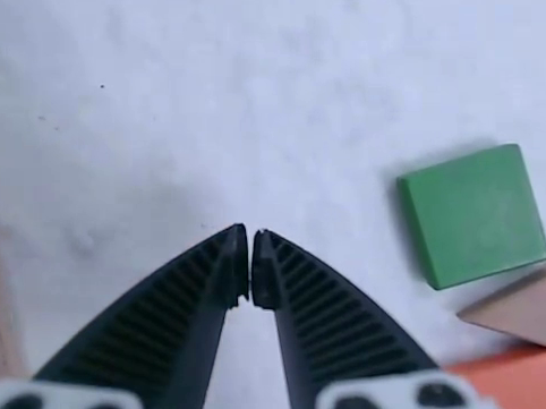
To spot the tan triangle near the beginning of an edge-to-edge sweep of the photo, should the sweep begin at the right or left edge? right
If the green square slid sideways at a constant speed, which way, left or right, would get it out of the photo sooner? right
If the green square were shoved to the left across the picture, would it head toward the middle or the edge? the middle
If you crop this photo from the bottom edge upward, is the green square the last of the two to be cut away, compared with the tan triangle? yes
